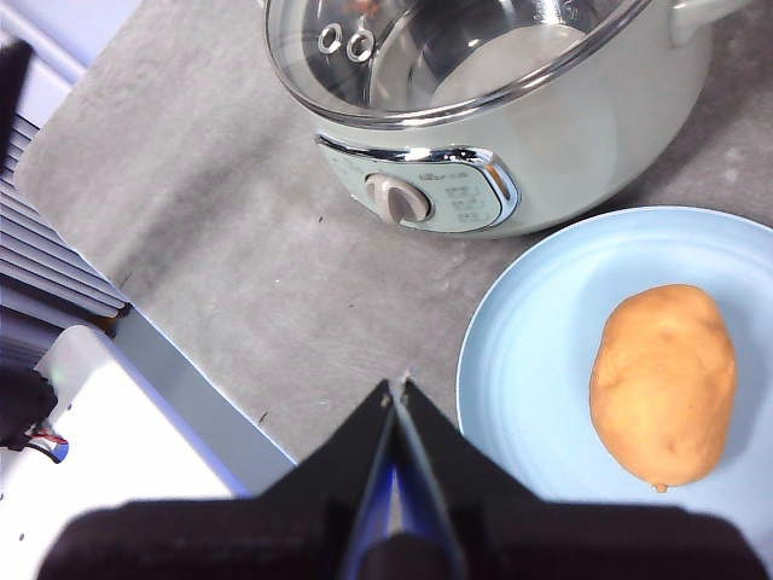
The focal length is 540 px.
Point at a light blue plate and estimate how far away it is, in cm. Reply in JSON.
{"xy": [535, 329], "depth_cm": 32.8}
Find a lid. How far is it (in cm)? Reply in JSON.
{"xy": [399, 63], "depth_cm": 40.3}
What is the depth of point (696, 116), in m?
0.344
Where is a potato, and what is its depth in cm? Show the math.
Position in the image: (664, 369)
Edge pixels: (648, 480), (678, 286)
Span in the image = √((678 − 648)² + (480 − 286)²) = 196 px
Physical span ≈ 9.1 cm
Depth = focal length × physical span / span in the image = 540 × 9.1 / 196 = 25.1 cm
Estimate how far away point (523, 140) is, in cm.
26.1
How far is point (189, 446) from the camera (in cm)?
41.3
